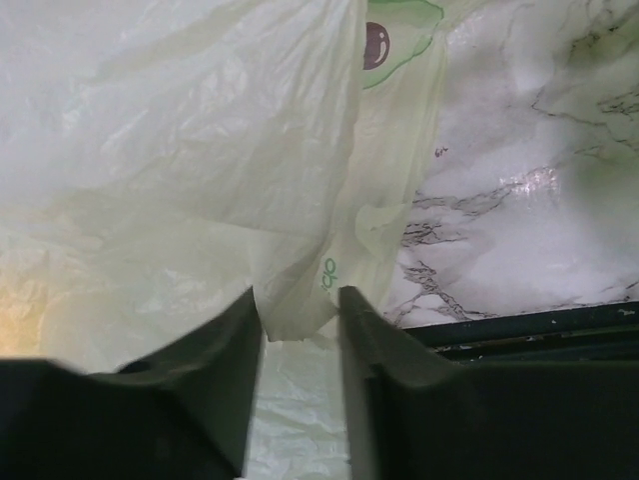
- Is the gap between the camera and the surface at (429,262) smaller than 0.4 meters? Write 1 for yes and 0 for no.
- 1
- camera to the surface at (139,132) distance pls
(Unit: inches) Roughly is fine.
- approx. 8 inches
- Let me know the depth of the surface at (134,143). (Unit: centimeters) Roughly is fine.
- approx. 21 centimeters
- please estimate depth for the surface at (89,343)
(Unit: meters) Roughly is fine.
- approx. 0.19 meters
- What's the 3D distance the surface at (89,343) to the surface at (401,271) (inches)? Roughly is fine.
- approx. 7 inches
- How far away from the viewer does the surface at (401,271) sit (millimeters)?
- approx. 241 millimeters
